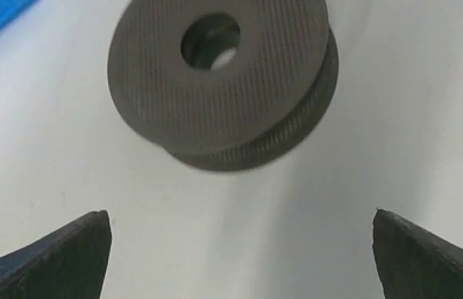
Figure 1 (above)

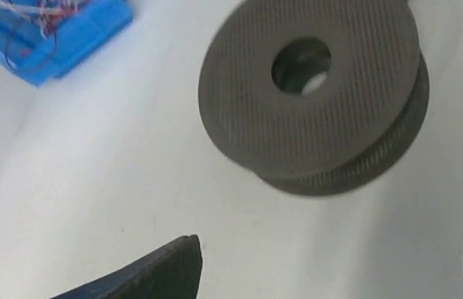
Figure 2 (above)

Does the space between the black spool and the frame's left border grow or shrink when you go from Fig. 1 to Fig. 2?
grow
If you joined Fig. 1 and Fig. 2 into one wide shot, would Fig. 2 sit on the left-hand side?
yes
